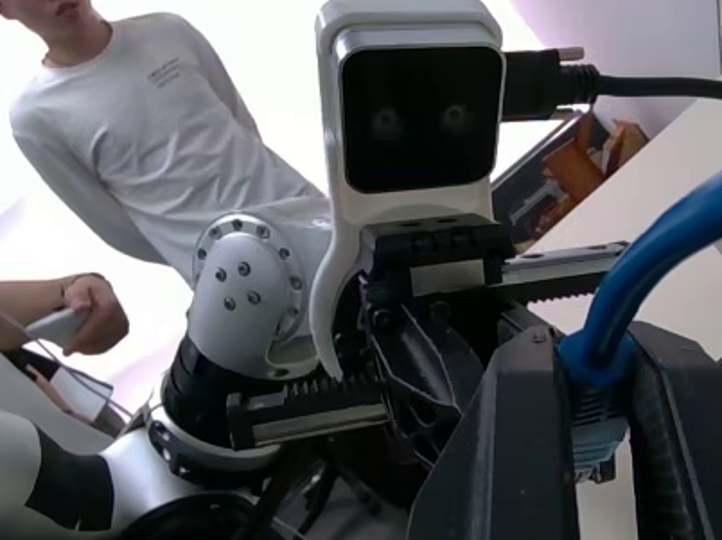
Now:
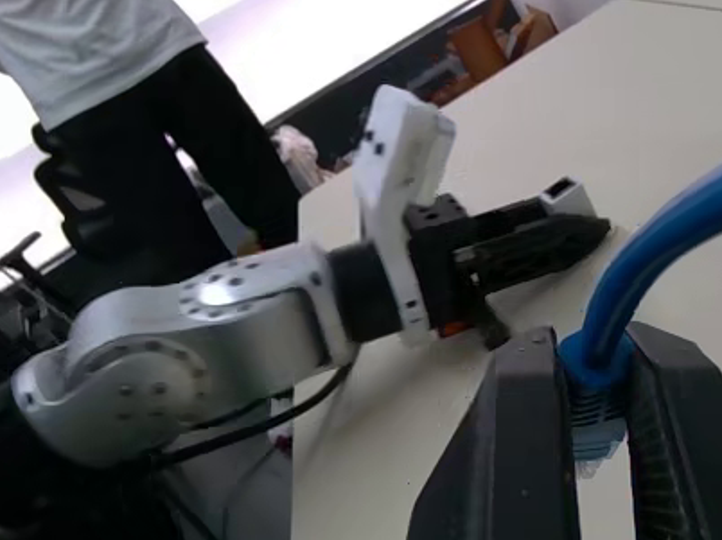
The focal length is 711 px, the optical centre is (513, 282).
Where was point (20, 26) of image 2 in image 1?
[178, 218]
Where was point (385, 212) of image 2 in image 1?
moved
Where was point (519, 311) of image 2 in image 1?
hidden
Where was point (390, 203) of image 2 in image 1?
moved
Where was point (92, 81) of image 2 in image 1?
hidden
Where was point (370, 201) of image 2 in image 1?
moved
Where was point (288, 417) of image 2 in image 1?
out of view
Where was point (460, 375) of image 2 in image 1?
hidden
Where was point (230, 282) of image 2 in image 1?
moved
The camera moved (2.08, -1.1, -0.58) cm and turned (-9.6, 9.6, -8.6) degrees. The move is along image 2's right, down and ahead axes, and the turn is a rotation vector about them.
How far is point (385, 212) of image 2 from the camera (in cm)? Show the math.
Match in image 1: it moved, so can't triangulate
Estimated depth ≈ 31.0 cm
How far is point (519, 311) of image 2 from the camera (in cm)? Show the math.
Match in image 1: hidden, so can't triangulate
Estimated depth ≈ 35.8 cm
